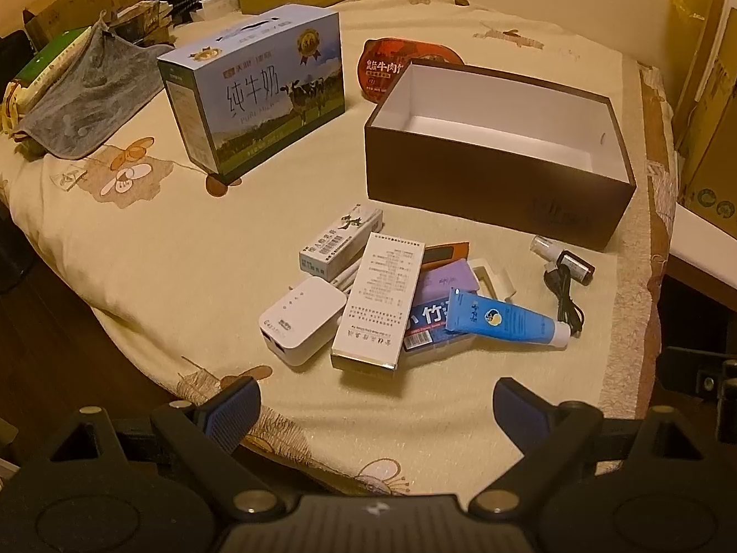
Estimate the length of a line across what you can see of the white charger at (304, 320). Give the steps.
Physical size ≈ 9.4 cm
Edge pixels: (270, 349), (341, 290)
Size in the image = sqrt((341 - 270)^2 + (349 - 290)^2) = 92 px
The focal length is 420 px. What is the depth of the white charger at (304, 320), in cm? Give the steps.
Depth = focal length * physical size / size in the image = 420 * 9.4 / 92 = 42.9 cm
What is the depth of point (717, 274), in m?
0.556
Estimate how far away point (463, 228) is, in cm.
53.4
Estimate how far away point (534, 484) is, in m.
0.064
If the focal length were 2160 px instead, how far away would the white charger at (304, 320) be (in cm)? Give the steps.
Depth = focal length * physical size / size in the image = 2160 * 9.4 / 92 = 220.7 cm
